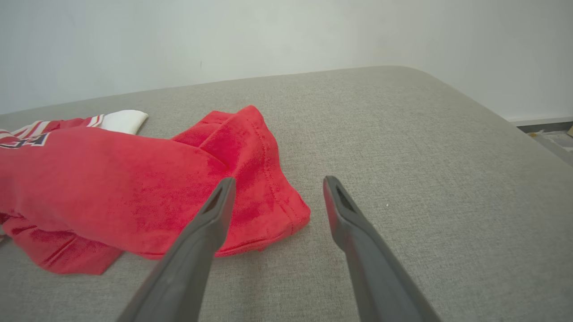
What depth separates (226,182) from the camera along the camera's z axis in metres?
0.107

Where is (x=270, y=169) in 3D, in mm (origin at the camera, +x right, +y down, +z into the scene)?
(-13, 7, 175)

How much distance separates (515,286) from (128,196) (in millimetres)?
255

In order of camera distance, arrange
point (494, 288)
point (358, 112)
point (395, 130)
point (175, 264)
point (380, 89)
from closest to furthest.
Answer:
point (175, 264), point (494, 288), point (395, 130), point (358, 112), point (380, 89)

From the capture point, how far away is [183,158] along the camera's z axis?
0.172 meters

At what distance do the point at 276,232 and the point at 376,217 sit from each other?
0.080 m

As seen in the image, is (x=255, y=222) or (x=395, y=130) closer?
(x=255, y=222)

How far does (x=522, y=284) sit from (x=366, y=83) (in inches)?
12.58

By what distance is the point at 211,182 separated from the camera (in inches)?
6.55

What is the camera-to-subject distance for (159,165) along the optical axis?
0.540 feet

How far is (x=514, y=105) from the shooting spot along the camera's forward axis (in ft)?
2.206

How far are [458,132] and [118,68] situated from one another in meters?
0.732

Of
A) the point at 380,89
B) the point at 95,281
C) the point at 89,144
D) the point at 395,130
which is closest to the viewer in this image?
the point at 95,281

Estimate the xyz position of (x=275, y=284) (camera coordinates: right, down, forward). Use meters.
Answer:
(-0.007, 0.082, 0.138)

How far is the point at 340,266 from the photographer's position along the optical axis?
0.143m

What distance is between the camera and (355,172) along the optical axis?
0.202 m

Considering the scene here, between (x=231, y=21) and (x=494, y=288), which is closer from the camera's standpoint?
(x=494, y=288)

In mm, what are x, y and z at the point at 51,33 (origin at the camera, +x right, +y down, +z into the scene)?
(-563, -308, 511)

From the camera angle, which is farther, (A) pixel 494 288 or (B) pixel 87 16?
(B) pixel 87 16

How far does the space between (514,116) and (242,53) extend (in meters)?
0.873

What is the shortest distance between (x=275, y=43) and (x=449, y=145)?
18.64 inches

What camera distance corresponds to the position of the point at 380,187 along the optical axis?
0.187 m

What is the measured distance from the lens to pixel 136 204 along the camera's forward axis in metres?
0.147
